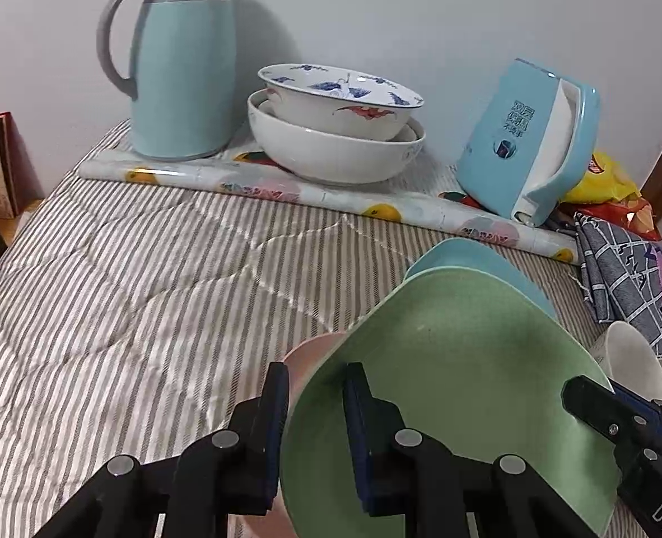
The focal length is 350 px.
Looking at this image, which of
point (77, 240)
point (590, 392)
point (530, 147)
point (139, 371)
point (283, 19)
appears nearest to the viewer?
point (590, 392)

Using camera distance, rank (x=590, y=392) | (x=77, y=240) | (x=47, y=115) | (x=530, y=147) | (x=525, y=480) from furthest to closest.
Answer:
(x=47, y=115)
(x=530, y=147)
(x=77, y=240)
(x=590, y=392)
(x=525, y=480)

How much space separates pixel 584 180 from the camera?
0.400 meters

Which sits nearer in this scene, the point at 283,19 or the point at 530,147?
the point at 530,147

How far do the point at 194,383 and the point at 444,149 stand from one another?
46.6 cm

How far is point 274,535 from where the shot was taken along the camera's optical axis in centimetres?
12.5

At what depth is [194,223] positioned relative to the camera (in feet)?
0.951

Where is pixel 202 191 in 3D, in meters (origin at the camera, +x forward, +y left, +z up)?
(0.322, 0.128, 0.079)

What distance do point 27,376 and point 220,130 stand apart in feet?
1.044

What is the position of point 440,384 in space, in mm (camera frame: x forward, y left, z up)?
(140, -49, -50)

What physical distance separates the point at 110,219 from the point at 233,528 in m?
0.277

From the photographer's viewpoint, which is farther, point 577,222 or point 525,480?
point 577,222

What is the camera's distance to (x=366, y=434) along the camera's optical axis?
0.267 feet

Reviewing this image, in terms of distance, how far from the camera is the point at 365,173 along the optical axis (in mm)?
314

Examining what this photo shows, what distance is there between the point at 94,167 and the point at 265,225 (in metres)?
0.208

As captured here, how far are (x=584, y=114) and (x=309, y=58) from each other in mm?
339

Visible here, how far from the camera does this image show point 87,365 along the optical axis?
182 millimetres

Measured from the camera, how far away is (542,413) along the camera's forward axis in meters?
0.133

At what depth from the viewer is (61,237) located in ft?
0.806

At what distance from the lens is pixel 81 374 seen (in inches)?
6.97

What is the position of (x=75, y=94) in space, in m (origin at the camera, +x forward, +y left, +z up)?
(0.386, 0.403, 0.289)

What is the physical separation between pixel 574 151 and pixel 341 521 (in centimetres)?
35.7
